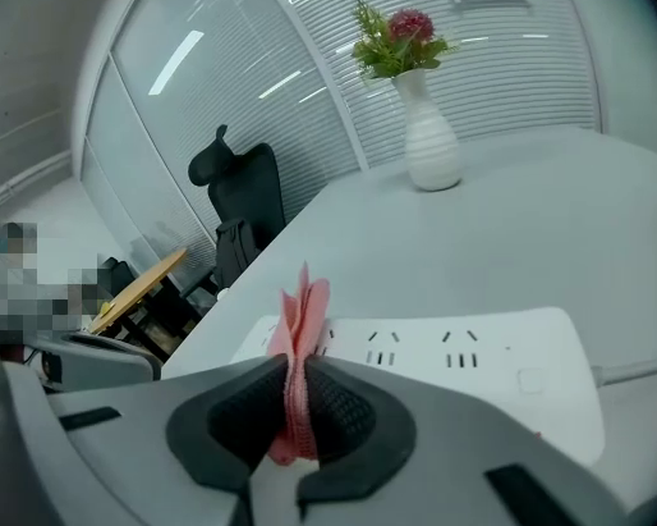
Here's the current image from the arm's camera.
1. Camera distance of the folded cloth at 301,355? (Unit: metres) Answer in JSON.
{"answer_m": 0.101}
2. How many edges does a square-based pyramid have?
Eight
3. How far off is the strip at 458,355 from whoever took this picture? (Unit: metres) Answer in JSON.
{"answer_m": 0.087}
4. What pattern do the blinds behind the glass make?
Thin horizontal stripes
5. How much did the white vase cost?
The photo can't show what the vase cost.
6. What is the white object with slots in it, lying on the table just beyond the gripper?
A power strip
